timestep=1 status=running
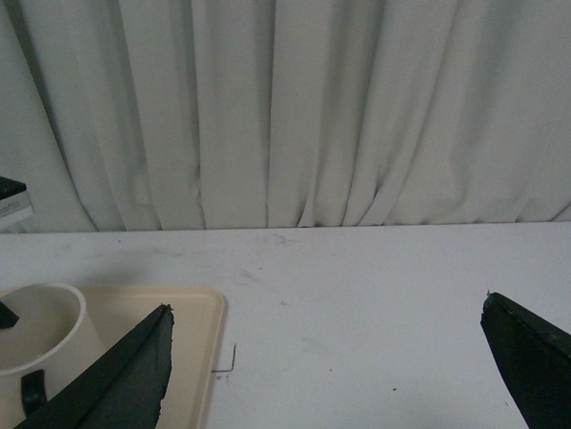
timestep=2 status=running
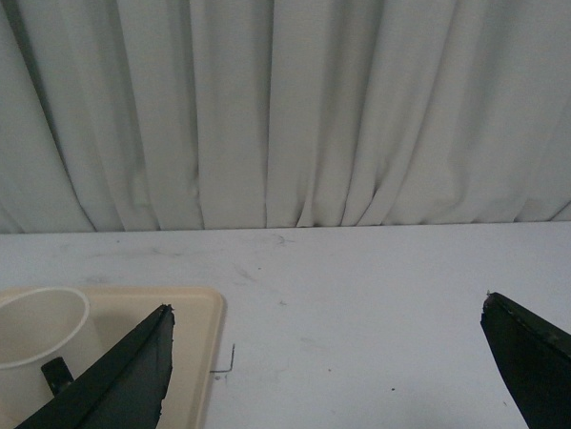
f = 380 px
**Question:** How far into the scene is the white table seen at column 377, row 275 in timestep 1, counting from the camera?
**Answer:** The distance from the camera to the white table seen at column 377, row 275 in timestep 1 is 53 centimeters.

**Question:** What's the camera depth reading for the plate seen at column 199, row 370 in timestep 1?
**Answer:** In camera coordinates, the plate seen at column 199, row 370 in timestep 1 has a depth of 39 centimeters.

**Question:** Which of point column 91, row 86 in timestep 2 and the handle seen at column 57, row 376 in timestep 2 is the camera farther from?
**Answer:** Measured from the camera, the farther of point column 91, row 86 in timestep 2 and the handle seen at column 57, row 376 in timestep 2 is point column 91, row 86 in timestep 2.

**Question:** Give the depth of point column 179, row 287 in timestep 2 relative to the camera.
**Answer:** The picture puts point column 179, row 287 in timestep 2 at a depth of 49 centimeters.

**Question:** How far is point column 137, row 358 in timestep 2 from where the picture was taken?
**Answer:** Point column 137, row 358 in timestep 2 lies at roughly 8 centimeters from the camera.

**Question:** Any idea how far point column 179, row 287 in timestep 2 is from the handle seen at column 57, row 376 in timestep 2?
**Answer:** distance from point column 179, row 287 in timestep 2 to the handle seen at column 57, row 376 in timestep 2 is roughly 20 centimeters

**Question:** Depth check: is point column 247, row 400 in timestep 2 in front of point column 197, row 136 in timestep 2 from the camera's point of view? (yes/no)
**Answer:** Yes.

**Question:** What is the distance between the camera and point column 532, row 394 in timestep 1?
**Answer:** The distance from the camera to point column 532, row 394 in timestep 1 is 8 centimeters.

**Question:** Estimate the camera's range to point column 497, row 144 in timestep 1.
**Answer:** Point column 497, row 144 in timestep 1 is at a depth of 55 centimeters.

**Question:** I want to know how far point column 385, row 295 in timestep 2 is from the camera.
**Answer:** Looking through the camera, point column 385, row 295 in timestep 2 is about 50 centimeters away.

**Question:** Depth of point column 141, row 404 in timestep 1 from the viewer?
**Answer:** The depth at point column 141, row 404 in timestep 1 is 8 centimeters.

